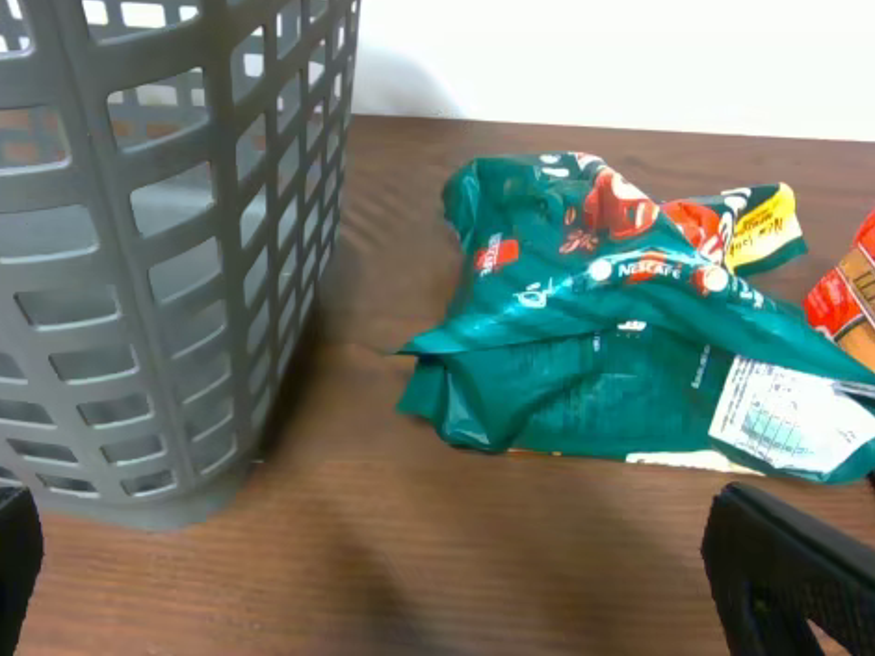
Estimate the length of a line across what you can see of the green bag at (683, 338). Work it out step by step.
Real size ~ 12.7 cm
Edges: (673, 452), (696, 199)
Apparent size = sqrt((696 - 673)**2 + (452 - 199)**2) = 254 px
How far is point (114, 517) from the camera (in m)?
0.254
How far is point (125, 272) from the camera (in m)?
0.146
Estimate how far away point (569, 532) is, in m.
0.261
